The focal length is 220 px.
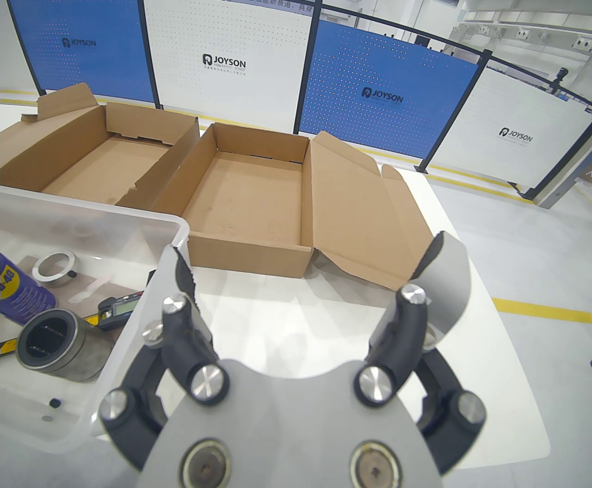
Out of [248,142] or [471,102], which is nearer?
[248,142]

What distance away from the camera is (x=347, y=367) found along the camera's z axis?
62 millimetres

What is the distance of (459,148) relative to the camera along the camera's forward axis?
2255mm

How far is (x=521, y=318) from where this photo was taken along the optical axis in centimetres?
128.0

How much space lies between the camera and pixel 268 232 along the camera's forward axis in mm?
368

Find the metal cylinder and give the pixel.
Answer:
(55,342)

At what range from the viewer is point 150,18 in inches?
68.41

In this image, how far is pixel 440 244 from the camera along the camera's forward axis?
0.299 ft

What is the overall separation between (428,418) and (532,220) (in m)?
3.138

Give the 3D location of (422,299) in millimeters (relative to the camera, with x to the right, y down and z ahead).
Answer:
(46, 23, 78)

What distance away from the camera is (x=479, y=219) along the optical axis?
6.343 feet

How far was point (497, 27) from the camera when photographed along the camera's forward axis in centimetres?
212.3

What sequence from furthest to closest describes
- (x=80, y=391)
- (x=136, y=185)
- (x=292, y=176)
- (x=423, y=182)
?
1. (x=423, y=182)
2. (x=292, y=176)
3. (x=136, y=185)
4. (x=80, y=391)

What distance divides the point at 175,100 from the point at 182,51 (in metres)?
0.485

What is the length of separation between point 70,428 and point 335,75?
8.117 feet

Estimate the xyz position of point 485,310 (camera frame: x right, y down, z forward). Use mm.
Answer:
(301, 119, 335)

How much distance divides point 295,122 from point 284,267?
2333mm

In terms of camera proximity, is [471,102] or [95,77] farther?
[95,77]
